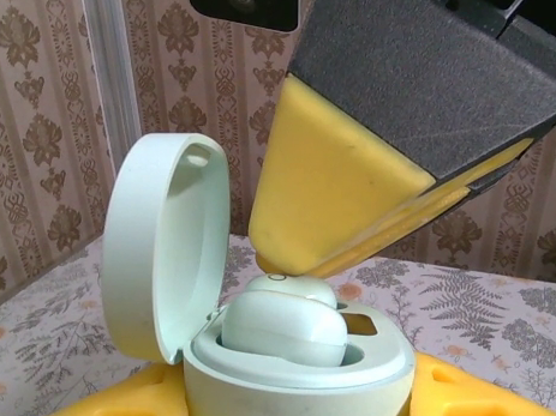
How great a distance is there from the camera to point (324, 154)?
0.296 feet

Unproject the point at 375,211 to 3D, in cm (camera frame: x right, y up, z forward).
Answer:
(1.9, -0.1, 8.9)

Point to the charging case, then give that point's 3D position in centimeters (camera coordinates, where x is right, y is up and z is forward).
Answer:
(297, 403), at (0.3, -2.6, 6.1)

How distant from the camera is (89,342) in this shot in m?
0.508

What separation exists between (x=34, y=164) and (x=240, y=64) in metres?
0.319

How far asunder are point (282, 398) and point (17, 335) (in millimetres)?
557

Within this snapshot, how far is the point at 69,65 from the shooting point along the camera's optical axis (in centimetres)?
68.1

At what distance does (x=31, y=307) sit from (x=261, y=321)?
1.922 ft

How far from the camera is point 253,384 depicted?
2.52 inches

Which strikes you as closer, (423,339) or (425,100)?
(425,100)

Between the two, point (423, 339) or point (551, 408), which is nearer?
point (551, 408)

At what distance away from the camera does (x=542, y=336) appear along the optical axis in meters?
0.492

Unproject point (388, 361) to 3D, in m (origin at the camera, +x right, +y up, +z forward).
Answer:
(0.017, -0.023, 0.069)

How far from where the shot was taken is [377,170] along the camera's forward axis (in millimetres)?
86

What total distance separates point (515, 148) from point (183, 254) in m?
0.071

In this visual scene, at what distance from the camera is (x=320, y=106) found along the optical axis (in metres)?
0.089

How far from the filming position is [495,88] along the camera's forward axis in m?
0.086

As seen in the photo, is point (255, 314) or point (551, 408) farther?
point (551, 408)
